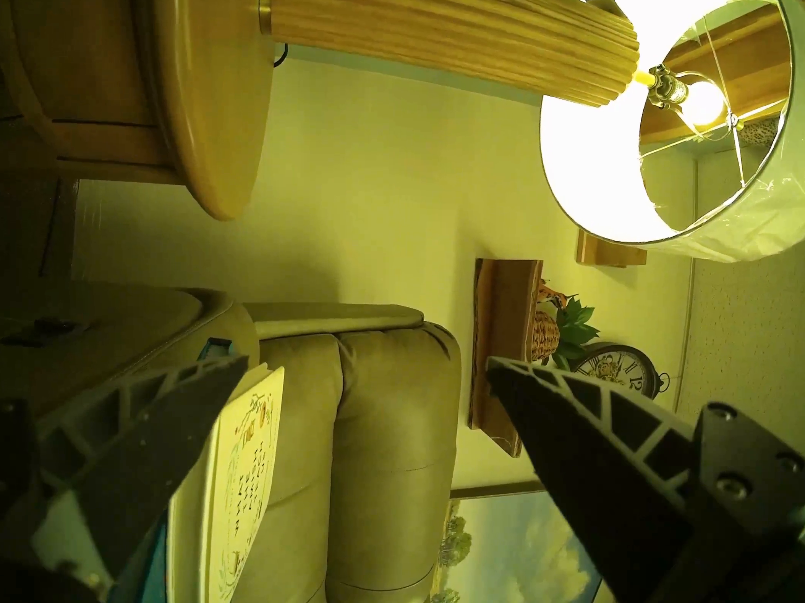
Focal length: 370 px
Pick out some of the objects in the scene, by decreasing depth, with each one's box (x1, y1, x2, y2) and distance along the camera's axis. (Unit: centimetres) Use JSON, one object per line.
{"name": "round wall clock", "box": [571, 342, 664, 399], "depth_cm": 141.7}
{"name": "wooden wall shelf", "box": [576, 229, 647, 268], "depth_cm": 137.5}
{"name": "wooden wall shelf", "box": [469, 259, 543, 458], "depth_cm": 120.8}
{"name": "green potted plant", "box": [552, 296, 599, 371], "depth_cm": 120.7}

